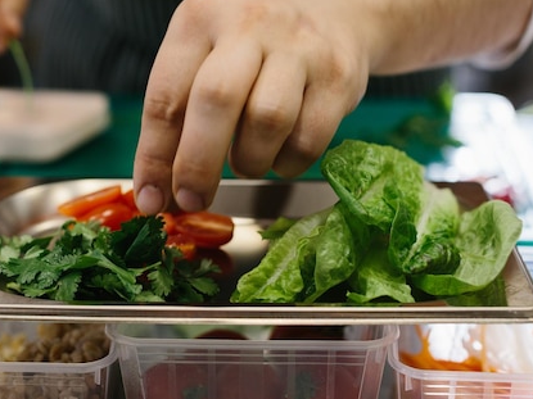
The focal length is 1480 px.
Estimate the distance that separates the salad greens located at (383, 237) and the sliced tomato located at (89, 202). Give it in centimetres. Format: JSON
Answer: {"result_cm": 15.3}
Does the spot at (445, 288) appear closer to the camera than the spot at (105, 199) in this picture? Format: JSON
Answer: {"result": true}
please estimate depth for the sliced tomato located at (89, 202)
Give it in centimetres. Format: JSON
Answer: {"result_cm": 72.0}
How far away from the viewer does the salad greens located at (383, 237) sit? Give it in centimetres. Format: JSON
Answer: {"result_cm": 64.9}
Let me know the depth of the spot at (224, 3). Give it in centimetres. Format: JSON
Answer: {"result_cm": 64.0}
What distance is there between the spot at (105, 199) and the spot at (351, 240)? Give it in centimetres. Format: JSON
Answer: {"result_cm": 13.8}
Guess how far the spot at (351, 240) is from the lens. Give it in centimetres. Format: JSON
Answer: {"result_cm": 63.8}
